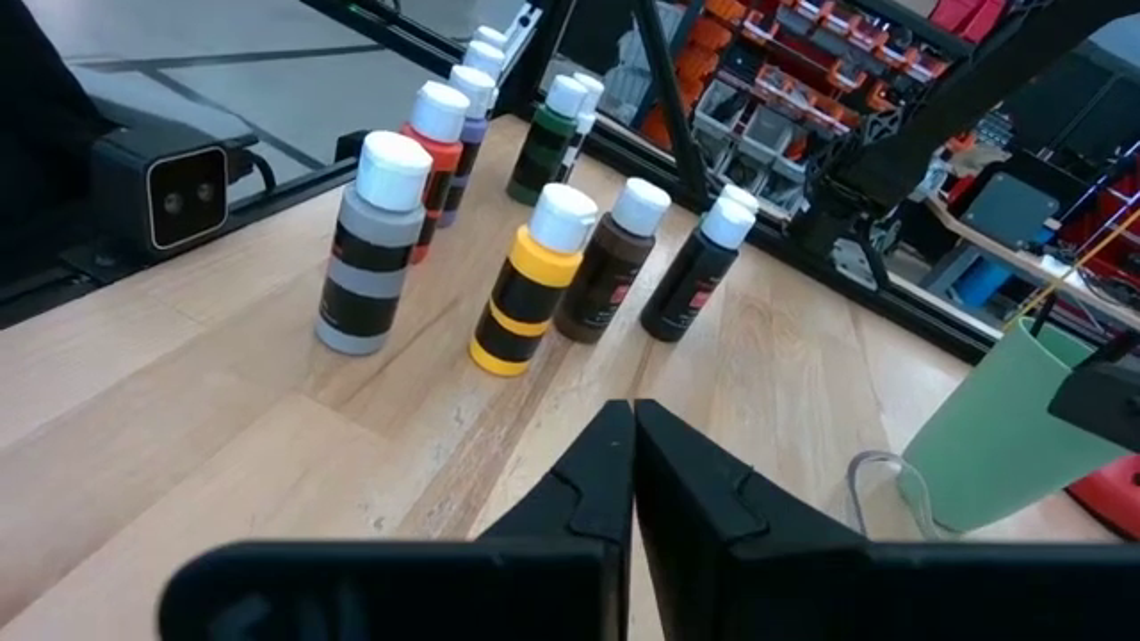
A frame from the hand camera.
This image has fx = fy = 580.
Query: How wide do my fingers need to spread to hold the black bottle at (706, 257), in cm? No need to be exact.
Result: 3 cm
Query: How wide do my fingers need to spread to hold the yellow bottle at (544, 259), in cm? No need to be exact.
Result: 3 cm
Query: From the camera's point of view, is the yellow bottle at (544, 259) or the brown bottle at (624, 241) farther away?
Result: the brown bottle
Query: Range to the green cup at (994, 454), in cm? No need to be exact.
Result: 33 cm
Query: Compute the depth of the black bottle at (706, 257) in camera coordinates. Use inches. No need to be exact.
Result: 14 in
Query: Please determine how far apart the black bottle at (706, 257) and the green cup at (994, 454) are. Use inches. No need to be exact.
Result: 8 in
